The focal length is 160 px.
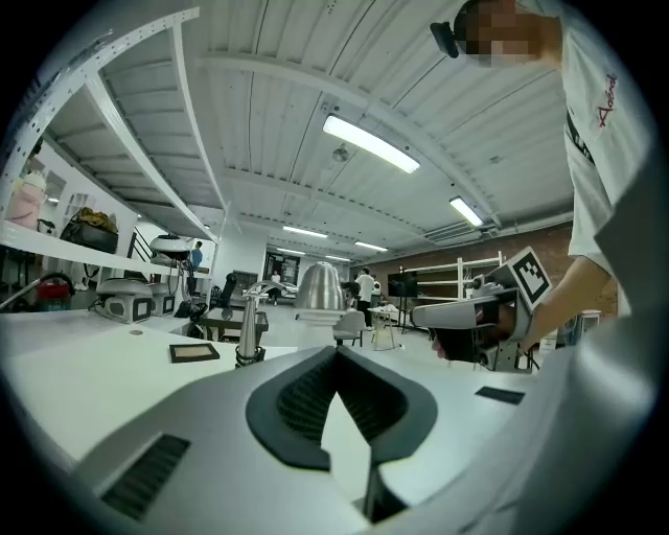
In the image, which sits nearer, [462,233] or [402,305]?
[462,233]

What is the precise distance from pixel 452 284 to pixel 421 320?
4.601 metres

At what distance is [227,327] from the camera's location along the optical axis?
117.1 centimetres

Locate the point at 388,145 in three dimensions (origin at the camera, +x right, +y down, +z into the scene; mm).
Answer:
(581, -1223, 1343)

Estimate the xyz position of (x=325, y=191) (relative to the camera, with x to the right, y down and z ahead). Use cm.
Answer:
(-11.6, -141.8, 289.3)

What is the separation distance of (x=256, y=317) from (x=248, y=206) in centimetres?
321.1

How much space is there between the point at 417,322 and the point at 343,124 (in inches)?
66.79

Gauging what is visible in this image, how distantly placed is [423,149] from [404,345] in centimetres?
325.2

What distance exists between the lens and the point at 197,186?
3.867ft

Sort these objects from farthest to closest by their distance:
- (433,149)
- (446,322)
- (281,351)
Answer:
(433,149), (281,351), (446,322)

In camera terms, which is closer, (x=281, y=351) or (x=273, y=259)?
(x=281, y=351)

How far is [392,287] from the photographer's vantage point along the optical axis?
180.10 inches

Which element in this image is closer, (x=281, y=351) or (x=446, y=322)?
(x=446, y=322)

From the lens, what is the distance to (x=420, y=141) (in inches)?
52.10

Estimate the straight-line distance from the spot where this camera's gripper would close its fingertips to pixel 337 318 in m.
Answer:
0.058

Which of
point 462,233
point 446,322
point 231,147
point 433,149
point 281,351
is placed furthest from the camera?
point 462,233

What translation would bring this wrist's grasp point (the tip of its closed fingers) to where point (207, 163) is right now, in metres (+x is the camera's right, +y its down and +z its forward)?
(-0.964, -0.837, 0.796)

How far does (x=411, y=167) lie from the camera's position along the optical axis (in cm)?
156.6

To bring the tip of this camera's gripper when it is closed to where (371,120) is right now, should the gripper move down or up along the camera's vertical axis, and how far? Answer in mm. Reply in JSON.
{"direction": "up", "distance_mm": 1677}

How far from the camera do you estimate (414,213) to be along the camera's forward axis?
3.251 meters

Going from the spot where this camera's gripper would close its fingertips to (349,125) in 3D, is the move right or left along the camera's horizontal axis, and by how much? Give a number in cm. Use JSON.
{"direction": "right", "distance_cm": 16.0}

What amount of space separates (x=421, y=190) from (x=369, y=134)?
5.707 ft

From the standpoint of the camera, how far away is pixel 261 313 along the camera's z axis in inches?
69.64

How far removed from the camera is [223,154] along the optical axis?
1903 mm

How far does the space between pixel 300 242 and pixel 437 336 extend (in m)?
4.915

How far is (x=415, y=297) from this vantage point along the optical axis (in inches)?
156.66

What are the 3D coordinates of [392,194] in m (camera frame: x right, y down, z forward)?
(1.157, -1.334, 2.752)
